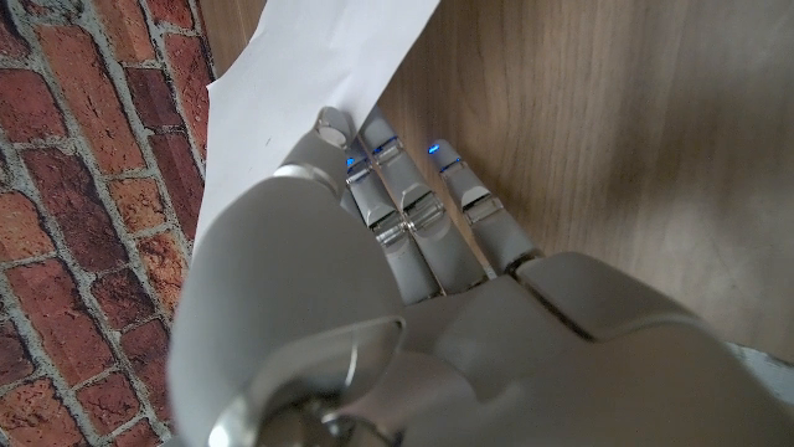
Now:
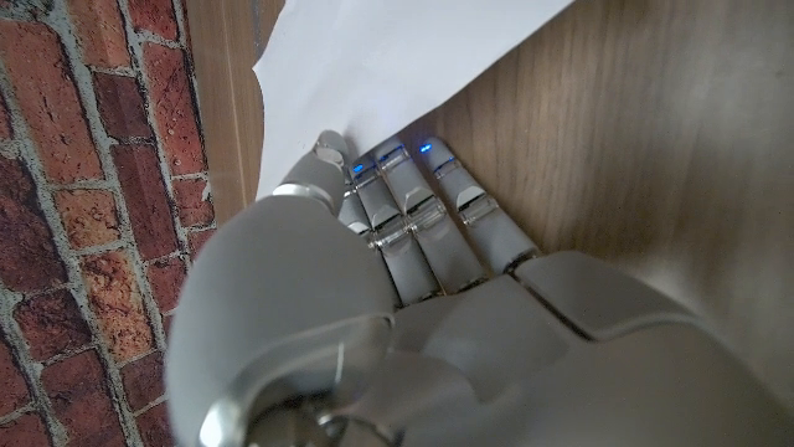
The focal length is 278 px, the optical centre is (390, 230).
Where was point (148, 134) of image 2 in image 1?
[178, 122]
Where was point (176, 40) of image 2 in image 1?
[192, 28]
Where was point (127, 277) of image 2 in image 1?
[176, 255]
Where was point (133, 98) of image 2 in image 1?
[161, 89]
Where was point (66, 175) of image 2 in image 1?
[115, 166]
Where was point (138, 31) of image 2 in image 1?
[158, 23]
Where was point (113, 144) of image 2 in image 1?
[150, 135]
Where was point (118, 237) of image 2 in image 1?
[164, 220]
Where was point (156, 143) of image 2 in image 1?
[186, 130]
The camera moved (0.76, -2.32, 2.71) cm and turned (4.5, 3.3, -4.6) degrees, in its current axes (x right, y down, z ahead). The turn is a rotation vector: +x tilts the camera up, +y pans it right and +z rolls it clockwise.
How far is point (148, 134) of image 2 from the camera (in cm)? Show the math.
Match in image 1: (178, 122)
Lens distortion: small, but non-square pixels can throw off triangulation
Depth ~ 46.4 cm
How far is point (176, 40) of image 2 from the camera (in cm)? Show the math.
Match in image 1: (192, 28)
Lens distortion: small, but non-square pixels can throw off triangulation
Depth ~ 46.8 cm
